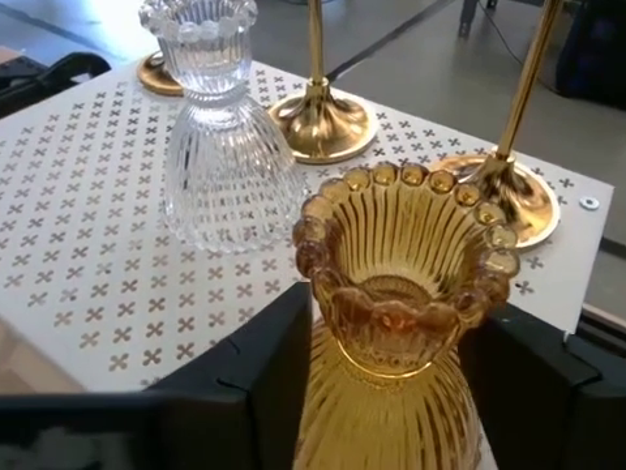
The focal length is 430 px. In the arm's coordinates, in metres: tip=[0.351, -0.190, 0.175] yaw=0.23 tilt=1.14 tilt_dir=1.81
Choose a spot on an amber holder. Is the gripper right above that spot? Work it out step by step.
Amber holder: at (401, 325)
Going straight down, the gripper lands at: (391, 302)
Offset right in the picture ≈ -0.002 m
Offset up in the picture ≈ -0.026 m
Picture right, in the arm's axes = (cos(yaw), sin(yaw)) = (cos(0.23), sin(0.23)) = (0.974, 0.228)
Picture up, in the arm's axes = (-sin(yaw), cos(yaw)) = (-0.228, 0.974)
Move = offset right × picture right + offset up × picture up = -0.002 × (0.974, 0.228) + (-0.026) × (-0.228, 0.974) = (0.004, -0.026) m
Goal = tip + move = (0.351, -0.190) + (0.004, -0.026) = (0.355, -0.216) m
Length of the move = √(0.004² + (-0.026)²) = 0.026 m
Lined up (within 0.02 m)? 0.026 ≥ 0.02, so no
